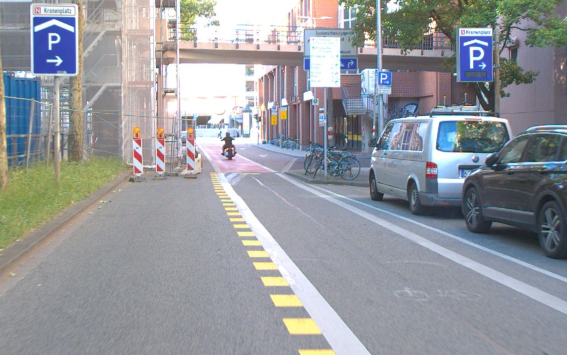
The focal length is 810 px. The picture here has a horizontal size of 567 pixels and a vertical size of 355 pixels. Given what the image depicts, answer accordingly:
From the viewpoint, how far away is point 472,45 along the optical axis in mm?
23898

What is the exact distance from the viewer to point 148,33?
32022 mm

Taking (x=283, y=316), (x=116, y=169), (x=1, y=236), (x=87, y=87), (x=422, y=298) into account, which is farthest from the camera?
(x=87, y=87)

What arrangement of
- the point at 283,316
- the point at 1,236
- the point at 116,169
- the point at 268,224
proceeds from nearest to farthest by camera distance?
1. the point at 283,316
2. the point at 1,236
3. the point at 268,224
4. the point at 116,169

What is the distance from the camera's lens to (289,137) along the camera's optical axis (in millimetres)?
71431

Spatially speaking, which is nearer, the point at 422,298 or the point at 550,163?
the point at 422,298

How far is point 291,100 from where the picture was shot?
68309 mm

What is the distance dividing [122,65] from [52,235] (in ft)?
65.0

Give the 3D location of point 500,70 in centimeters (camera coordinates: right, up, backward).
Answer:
(641, 301, -2410)

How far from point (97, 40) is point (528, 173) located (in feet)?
72.1

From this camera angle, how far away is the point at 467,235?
12.7 meters

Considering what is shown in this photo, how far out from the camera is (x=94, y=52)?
117 feet

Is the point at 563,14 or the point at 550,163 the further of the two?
the point at 563,14

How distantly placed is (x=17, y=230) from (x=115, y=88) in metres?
26.7

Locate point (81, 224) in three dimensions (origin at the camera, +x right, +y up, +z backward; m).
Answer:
(-3.31, -0.74, -13.08)

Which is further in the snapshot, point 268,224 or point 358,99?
point 358,99

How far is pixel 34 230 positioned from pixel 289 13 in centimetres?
6007

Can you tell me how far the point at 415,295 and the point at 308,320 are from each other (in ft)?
5.16

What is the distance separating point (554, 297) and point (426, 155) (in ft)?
25.2

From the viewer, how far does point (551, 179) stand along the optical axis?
1061 centimetres

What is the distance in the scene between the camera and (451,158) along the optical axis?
1519 cm

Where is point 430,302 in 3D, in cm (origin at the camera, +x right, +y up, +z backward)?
(136, -109, -760)

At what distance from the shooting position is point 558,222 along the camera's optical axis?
34.7 ft
